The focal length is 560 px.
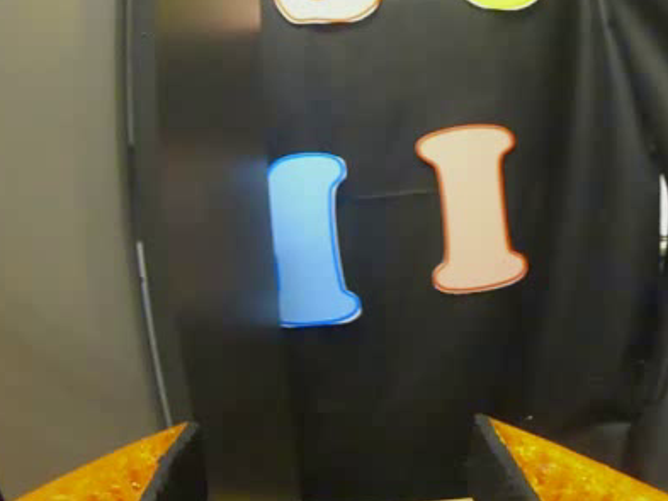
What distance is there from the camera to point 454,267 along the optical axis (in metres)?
0.86

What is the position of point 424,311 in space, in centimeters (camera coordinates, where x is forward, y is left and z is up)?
(86.0, -14.4, -11.3)

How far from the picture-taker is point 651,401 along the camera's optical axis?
2.585 ft

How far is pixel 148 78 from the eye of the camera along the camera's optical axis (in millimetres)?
258

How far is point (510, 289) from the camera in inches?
34.28

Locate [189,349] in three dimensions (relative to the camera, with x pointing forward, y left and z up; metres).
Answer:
(0.304, 0.083, -0.066)

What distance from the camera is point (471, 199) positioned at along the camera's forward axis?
33.38 inches

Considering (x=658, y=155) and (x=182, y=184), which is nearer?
(x=182, y=184)

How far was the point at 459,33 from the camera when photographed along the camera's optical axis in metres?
0.82

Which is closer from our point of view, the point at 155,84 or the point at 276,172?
the point at 155,84

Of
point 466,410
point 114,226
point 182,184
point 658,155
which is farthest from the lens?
point 466,410

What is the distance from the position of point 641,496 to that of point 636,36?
927 millimetres

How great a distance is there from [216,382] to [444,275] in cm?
56.8

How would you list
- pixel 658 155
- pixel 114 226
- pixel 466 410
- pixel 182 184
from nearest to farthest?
1. pixel 114 226
2. pixel 182 184
3. pixel 658 155
4. pixel 466 410

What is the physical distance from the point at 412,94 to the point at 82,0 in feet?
2.22

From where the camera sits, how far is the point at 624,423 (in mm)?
828

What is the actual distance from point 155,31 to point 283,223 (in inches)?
21.20

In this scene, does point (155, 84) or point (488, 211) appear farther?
point (488, 211)

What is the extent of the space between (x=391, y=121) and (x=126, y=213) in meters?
0.63

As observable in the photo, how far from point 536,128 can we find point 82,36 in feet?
2.58

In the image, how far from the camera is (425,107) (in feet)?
2.72

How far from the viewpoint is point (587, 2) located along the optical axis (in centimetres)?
82.4

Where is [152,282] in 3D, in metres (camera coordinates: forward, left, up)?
(0.278, 0.097, -0.021)
